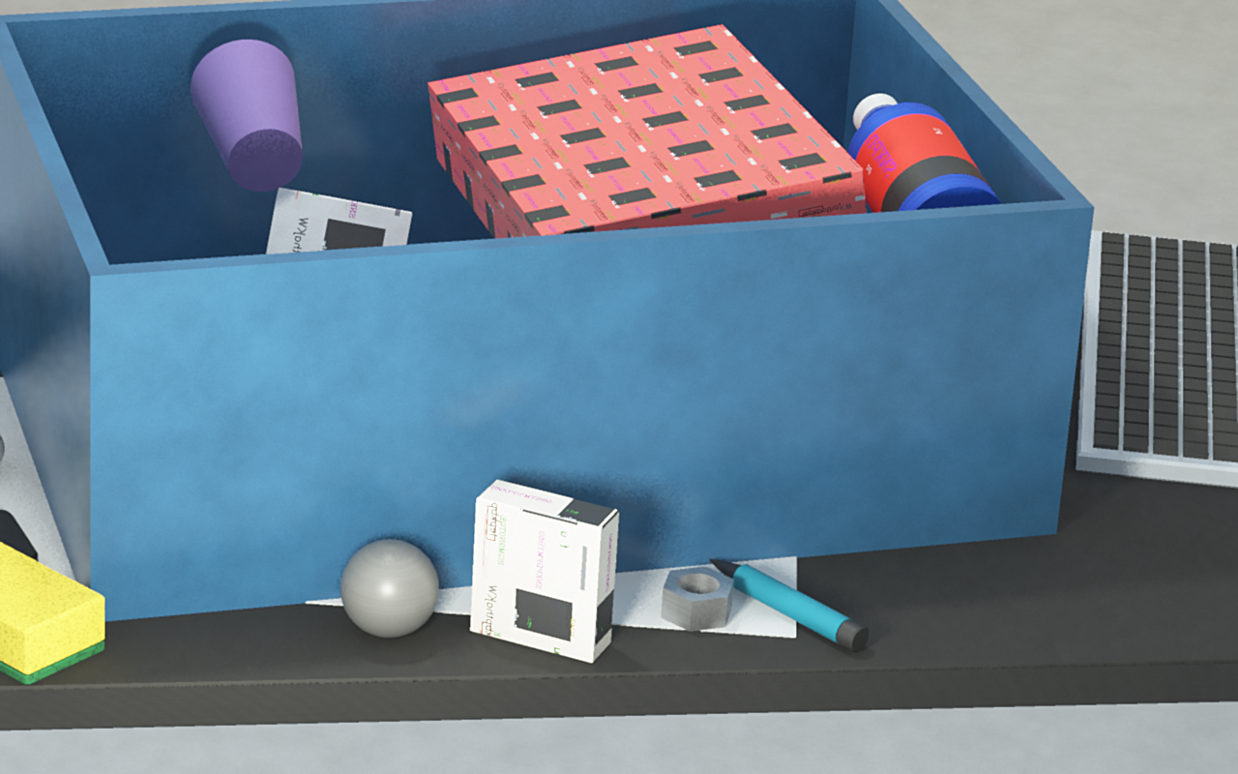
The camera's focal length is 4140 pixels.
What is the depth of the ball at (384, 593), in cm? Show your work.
Real size ≈ 5.6 cm
Edges: (355, 623), (424, 554)
Size in the image = √((424 − 355)² + (623 − 554)²) = 98 px
Depth = focal length × real size ÷ size in the image = 4140 × 5.6 ÷ 98 = 236.6 cm
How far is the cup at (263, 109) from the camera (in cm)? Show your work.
Real size ≈ 6.0 cm
Edges: (211, 136), (295, 94)
Size in the image = √((295 − 211)² + (136 − 94)²) = 94 px
Depth = focal length × real size ÷ size in the image = 4140 × 6.0 ÷ 94 = 264.3 cm
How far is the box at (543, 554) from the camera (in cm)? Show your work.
Real size ≈ 9.2 cm
Edges: (538, 648), (548, 492)
Size in the image = √((548 − 538)² + (648 − 492)²) = 156 px
Depth = focal length × real size ÷ size in the image = 4140 × 9.2 ÷ 156 = 244.2 cm
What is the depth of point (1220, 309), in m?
2.827
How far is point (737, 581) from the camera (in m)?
2.453
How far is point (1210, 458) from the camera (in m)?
2.627
